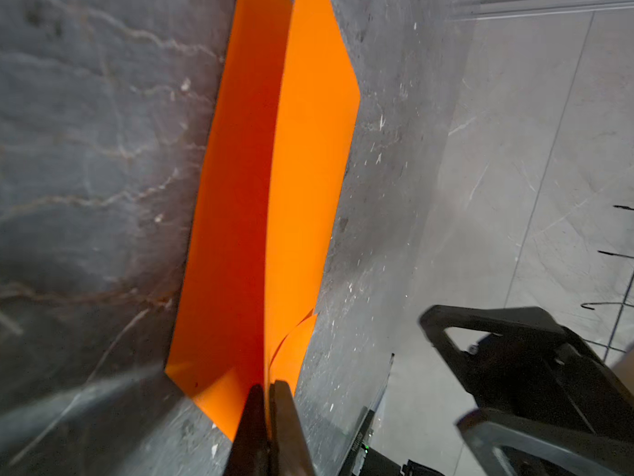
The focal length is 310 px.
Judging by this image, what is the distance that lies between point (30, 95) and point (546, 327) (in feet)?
0.801

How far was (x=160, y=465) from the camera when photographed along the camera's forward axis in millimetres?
83

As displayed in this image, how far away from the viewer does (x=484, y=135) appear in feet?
2.291

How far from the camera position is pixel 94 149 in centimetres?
4.7

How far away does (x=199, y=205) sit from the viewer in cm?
7.3

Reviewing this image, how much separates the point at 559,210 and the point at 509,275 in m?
0.143

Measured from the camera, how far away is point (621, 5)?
0.607 m

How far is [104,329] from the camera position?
2.24 inches

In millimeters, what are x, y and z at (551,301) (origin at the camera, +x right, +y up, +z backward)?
(446, -114, -679)

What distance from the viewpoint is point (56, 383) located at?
2.00 inches

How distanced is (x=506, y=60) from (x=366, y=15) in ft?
2.227

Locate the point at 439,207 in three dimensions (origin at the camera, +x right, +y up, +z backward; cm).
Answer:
(26.5, 6.5, -73.7)

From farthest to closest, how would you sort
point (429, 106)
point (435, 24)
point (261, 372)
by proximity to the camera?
point (429, 106) → point (435, 24) → point (261, 372)

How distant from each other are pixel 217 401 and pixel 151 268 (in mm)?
50

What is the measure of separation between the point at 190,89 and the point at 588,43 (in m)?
0.819

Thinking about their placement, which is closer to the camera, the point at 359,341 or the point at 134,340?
the point at 134,340

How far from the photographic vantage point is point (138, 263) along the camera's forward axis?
0.061 metres

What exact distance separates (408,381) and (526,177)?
485 millimetres

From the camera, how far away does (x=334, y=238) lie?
17.4 cm

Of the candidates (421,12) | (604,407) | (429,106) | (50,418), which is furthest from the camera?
(429,106)

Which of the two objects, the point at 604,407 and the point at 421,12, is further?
the point at 421,12

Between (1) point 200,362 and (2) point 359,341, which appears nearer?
(1) point 200,362

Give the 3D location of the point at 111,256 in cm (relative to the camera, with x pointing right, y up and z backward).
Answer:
(-4.1, -0.3, -5.5)
